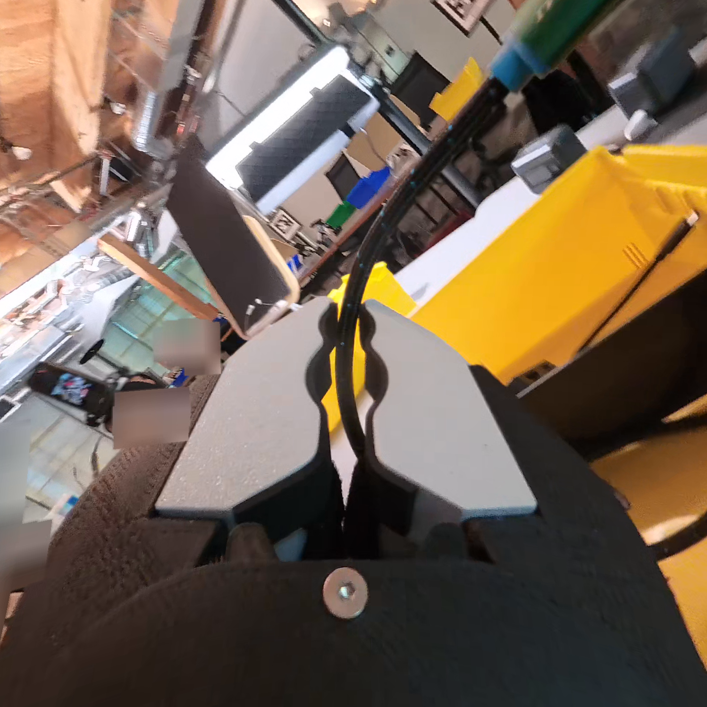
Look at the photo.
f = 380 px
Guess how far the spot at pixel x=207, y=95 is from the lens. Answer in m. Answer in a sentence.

The spot at pixel x=207, y=95 sits about 4.750 m away.

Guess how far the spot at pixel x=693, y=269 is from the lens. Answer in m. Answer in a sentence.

The spot at pixel x=693, y=269 sits about 0.266 m away.

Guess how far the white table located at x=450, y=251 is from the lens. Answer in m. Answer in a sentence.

The white table located at x=450, y=251 sits about 0.701 m away.

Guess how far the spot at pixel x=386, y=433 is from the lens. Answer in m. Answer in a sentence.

The spot at pixel x=386, y=433 sits about 0.078 m away.

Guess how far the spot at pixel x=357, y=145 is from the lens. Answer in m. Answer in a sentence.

The spot at pixel x=357, y=145 sits about 1.839 m away.

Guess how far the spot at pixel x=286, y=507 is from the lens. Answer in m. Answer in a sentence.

The spot at pixel x=286, y=507 sits about 0.070 m away.

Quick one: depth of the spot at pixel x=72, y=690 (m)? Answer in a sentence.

It's 0.044 m away.

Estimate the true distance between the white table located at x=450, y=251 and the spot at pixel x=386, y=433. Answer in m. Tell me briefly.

Around 0.681 m, point to point.

